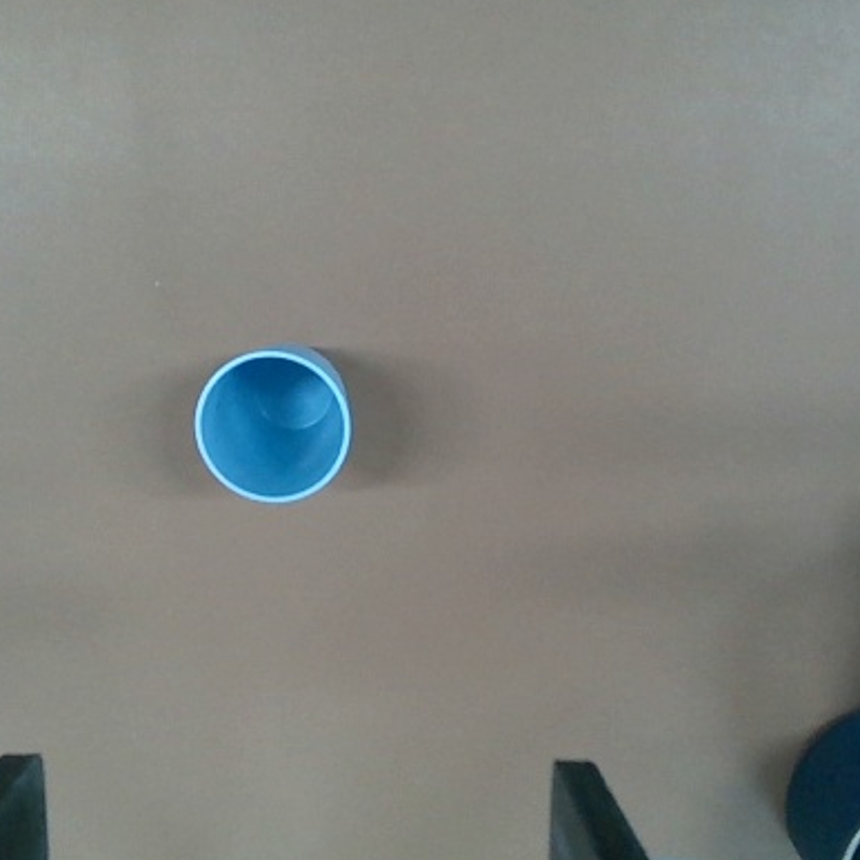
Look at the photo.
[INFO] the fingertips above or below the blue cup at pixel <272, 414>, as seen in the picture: below
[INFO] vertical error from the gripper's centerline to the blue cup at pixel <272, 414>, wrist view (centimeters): up 4.9
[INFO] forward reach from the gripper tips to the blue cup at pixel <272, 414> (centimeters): 38.1
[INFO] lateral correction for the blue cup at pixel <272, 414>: left
